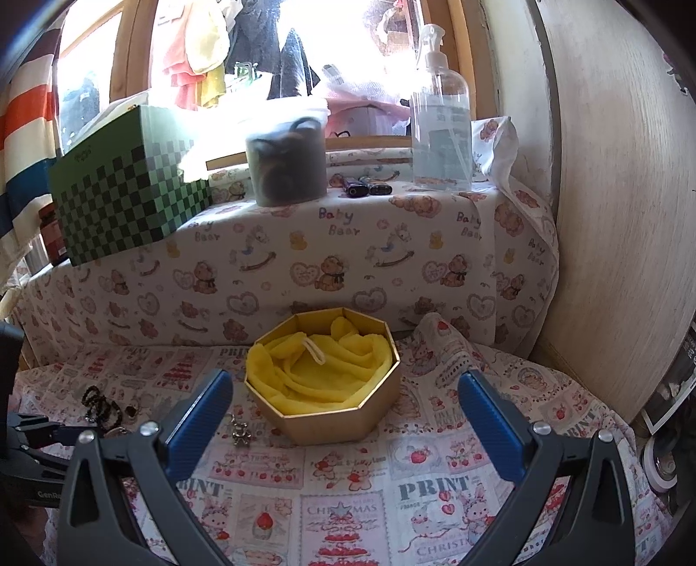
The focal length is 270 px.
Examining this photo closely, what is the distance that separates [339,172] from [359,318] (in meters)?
0.190

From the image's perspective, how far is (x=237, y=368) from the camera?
0.253 metres

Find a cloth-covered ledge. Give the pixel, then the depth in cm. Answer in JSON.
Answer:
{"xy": [348, 244], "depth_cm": 24.5}

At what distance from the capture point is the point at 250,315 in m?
0.276

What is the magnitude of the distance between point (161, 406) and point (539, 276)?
0.453 m

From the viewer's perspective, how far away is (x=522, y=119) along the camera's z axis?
9.24 inches

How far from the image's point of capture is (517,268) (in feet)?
0.890

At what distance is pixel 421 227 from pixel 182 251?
23.9 cm

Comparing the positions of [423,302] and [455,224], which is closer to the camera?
[455,224]

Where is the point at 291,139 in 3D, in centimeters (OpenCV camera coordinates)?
(-5.0, -14.2, 21.1)

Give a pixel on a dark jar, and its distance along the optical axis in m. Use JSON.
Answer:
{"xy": [287, 166], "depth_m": 0.226}

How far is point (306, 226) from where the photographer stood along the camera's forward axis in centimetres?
23.3

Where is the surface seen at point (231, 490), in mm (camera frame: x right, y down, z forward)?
(-81, 139, 138)

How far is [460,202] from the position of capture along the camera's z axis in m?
0.232

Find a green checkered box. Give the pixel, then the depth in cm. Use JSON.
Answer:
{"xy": [126, 196], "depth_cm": 17.2}

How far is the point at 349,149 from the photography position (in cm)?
32.4

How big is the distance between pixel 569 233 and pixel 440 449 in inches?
10.07

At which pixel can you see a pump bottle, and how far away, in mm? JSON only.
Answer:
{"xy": [442, 131], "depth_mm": 238}

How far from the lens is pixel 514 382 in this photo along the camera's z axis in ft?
0.738

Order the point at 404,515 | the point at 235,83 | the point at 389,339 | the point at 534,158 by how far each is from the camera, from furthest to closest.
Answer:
1. the point at 235,83
2. the point at 534,158
3. the point at 389,339
4. the point at 404,515

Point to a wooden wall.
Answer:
(618, 218)

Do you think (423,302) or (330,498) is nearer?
(330,498)
